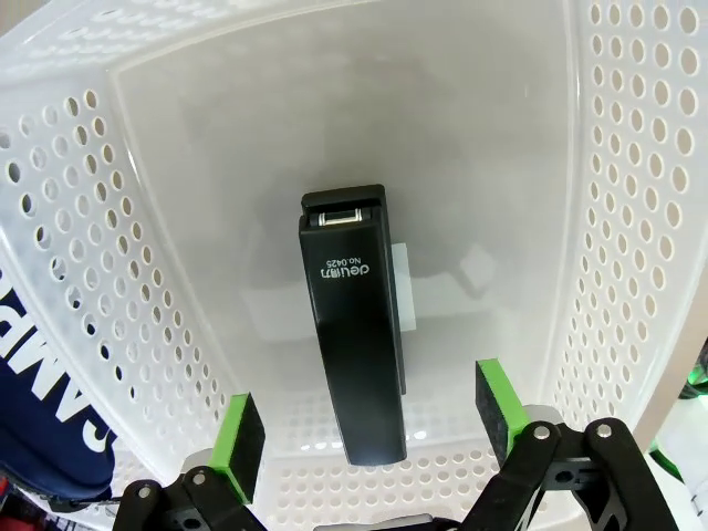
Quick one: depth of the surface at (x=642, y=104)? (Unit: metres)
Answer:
0.099 m
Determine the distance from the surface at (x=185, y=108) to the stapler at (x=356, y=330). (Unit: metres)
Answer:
0.107 m
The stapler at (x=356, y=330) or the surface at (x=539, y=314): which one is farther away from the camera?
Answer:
The surface at (x=539, y=314)
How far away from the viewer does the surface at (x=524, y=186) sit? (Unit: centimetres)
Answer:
15.5 cm
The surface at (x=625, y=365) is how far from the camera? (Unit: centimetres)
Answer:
13.7 cm
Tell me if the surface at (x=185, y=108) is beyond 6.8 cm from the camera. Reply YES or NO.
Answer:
YES
